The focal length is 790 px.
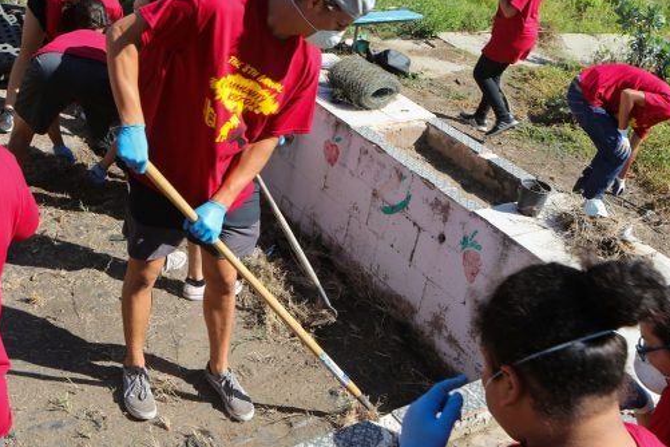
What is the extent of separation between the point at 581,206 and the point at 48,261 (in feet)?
9.68

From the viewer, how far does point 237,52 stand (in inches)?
114

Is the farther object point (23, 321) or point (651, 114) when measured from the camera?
point (651, 114)

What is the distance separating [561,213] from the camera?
13.9 feet

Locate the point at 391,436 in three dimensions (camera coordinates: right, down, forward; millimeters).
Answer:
(187, 721, 2702)

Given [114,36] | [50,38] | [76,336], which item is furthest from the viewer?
[50,38]

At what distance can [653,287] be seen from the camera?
167 centimetres

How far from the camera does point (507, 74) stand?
8283 mm

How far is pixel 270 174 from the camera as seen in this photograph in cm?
547

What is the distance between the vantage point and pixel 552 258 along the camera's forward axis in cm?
386

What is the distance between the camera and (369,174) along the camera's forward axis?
4.71 meters

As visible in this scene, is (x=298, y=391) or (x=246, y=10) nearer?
(x=246, y=10)

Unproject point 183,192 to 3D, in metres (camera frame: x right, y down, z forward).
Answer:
(-0.61, -0.13, 3.12)

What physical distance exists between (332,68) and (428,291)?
172cm

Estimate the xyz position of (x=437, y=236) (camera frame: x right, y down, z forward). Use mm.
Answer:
(555, 69, 4358)

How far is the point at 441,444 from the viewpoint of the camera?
1737mm

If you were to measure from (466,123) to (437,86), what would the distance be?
0.85 metres

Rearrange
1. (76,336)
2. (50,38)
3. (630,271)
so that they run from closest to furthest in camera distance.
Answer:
(630,271) → (76,336) → (50,38)

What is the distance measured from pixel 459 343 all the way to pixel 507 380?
2858 millimetres

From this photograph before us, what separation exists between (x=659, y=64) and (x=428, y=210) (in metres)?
4.74

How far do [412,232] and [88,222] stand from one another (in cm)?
199

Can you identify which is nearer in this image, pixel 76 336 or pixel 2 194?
pixel 2 194

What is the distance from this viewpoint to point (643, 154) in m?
6.88
